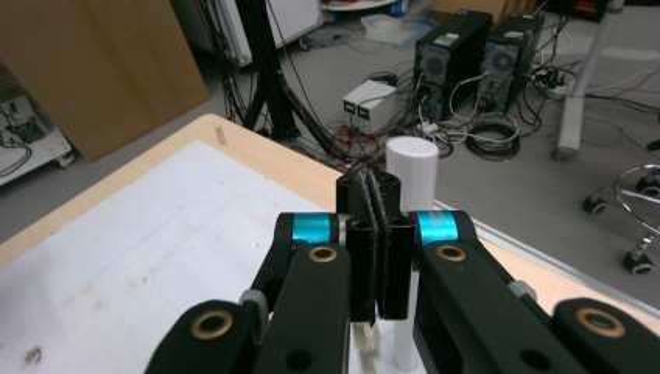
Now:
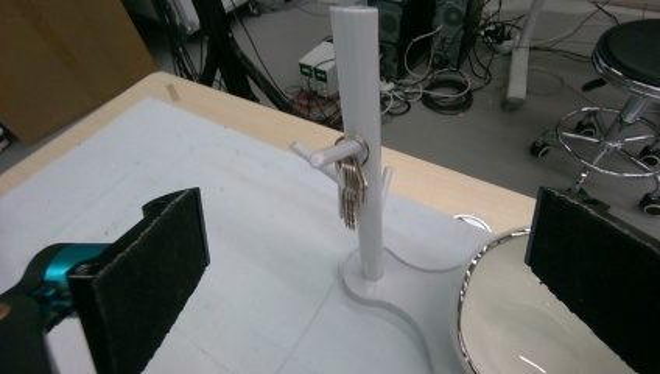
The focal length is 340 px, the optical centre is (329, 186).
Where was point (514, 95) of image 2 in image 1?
[566, 145]
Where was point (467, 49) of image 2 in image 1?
[516, 93]
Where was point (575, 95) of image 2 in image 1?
[636, 148]
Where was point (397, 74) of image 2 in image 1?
[441, 114]
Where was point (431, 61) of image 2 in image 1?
[478, 104]
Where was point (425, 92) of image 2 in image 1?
[469, 136]
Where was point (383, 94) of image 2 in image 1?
[425, 134]
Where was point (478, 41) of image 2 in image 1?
[528, 85]
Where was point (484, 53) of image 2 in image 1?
[535, 98]
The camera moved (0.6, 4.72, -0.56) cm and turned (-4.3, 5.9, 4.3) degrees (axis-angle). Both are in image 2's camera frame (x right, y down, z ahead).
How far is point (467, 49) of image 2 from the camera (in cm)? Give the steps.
Same point in image 1: (516, 93)
Lens distortion: small
Corrected for the turn = (516, 93) rotated by (4.3, -5.9, -4.3) degrees = (469, 58)
Shift in y = 58 − 49 = 9 px, too small to triangulate
Estimated depth ≈ 160.5 cm
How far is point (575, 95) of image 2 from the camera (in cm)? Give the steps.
Same point in image 1: (636, 148)
Lens distortion: small
Corrected for the turn = (636, 148) rotated by (4.3, -5.9, -4.3) degrees = (577, 106)
Shift in y = 106 − 95 = 11 px
Pixels from centre = 106 − 186 = -80 px
Depth = (focal length × move down − pixels from centre × move ahead) / shift = (340 × 4.72 − (-80) × (-0.56)) / 11 = (1604.8 − 44.8) / 11 = 1560 / 11 = 141.8 cm
